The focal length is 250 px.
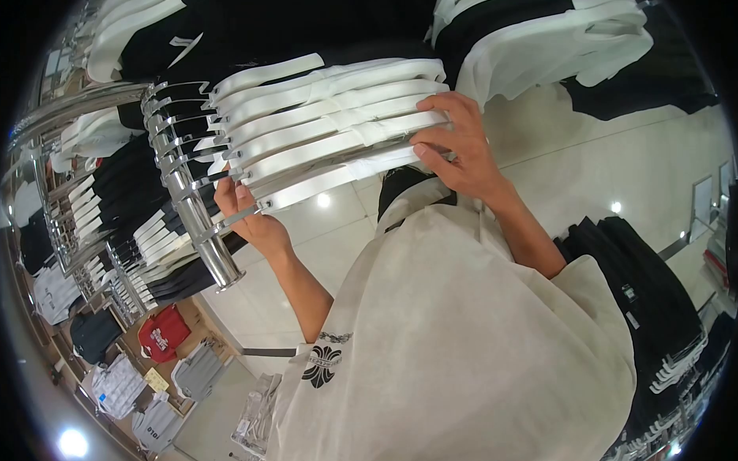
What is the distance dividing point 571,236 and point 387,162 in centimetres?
152.2

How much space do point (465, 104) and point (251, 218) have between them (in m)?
0.283

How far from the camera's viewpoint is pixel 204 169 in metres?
0.386

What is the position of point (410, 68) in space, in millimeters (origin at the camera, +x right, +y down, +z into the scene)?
(49, -200, 249)

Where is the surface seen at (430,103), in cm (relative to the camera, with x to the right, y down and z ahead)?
(7.2, -15.2, 25.7)

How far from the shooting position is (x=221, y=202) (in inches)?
10.05

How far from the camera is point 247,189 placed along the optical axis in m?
0.251

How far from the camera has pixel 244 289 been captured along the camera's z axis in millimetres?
2203

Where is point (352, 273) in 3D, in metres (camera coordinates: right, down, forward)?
(-0.025, 0.065, 0.367)

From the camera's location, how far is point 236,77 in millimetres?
200

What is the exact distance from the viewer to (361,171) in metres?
0.278

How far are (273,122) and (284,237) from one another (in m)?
0.143

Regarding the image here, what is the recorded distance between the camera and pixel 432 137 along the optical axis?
26.4 cm

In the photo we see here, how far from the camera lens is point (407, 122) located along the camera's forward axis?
0.266 m

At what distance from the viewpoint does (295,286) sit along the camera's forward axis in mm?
328

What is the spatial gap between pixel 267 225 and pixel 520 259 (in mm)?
351

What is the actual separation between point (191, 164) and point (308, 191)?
13.21 inches
